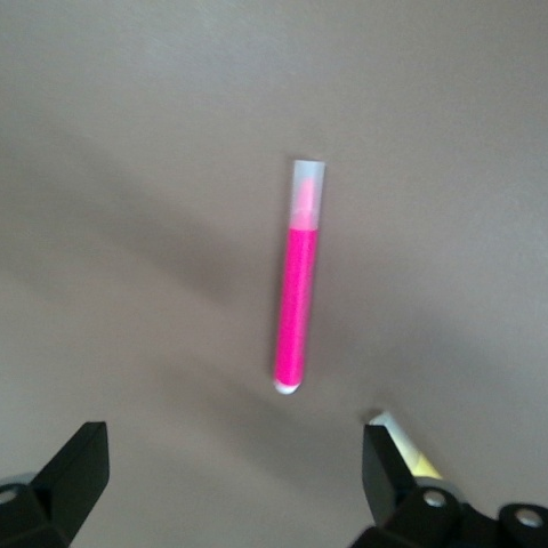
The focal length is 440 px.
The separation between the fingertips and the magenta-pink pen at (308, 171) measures 13.3 centimetres.
